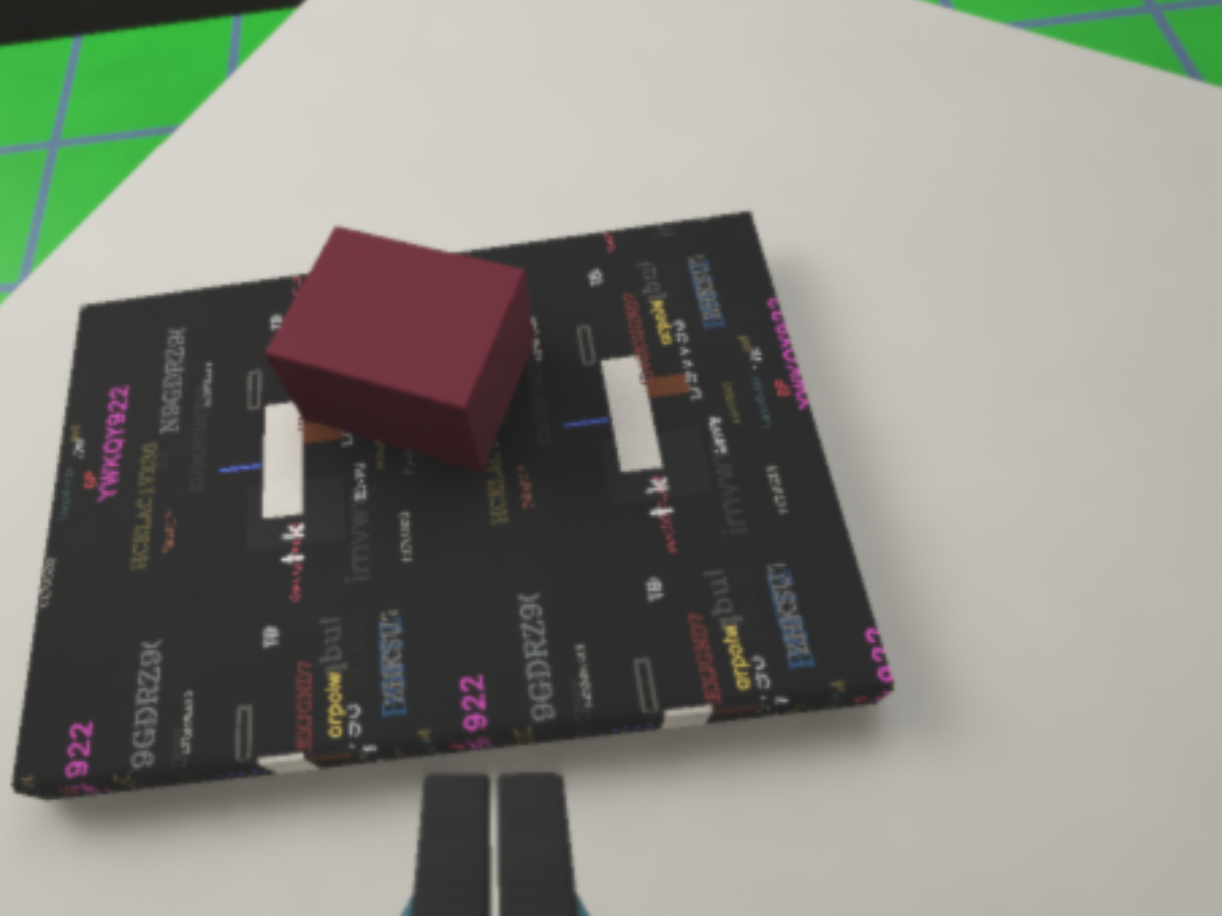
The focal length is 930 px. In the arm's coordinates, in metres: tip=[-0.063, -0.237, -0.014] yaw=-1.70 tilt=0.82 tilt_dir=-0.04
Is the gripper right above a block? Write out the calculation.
Block: at (405, 345)
Going straight down, the gripper lands at: (523, 852)
Offset right in the image ≈ -0.020 m
Offset up in the image ≈ 0.093 m
Image right, in the arm's axes = (cos(yaw), sin(yaw)) = (cos(-1.70), sin(-1.70)) = (-0.129, -0.992)
Image up, in the arm's axes = (-sin(yaw), cos(yaw)) = (0.992, -0.129)
Move = offset right × image right + offset up × image up = -0.020 × (-0.129, -0.992) + 0.093 × (0.992, -0.129) = (0.095, 0.008) m
New position = tip + move = (-0.063, -0.237) + (0.095, 0.008) = (0.032, -0.229) m
Length of the move = √(0.095² + 0.008²) = 0.095 m
Lined up (within 0.02 m)? 0.095 ≥ 0.02, so no
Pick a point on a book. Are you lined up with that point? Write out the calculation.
Book: at (429, 573)
Going straight down, the gripper lands at: (523, 852)
Offset right in the image ≈ -0.019 m
Offset up in the image ≈ 0.054 m
Image right, in the arm's axes = (cos(yaw), sin(yaw)) = (cos(-1.70), sin(-1.70)) = (-0.129, -0.992)
Image up, in the arm's axes = (-sin(yaw), cos(yaw)) = (0.992, -0.129)
Move = offset right × image right + offset up × image up = -0.019 × (-0.129, -0.992) + 0.054 × (0.992, -0.129) = (0.056, 0.012) m
New position = tip + move = (-0.063, -0.237) + (0.056, 0.012) = (-0.007, -0.225) m
Length of the move = √(0.056² + 0.012²) = 0.057 m
Lined up (within 0.02 m)? 0.057 ≥ 0.02, so no
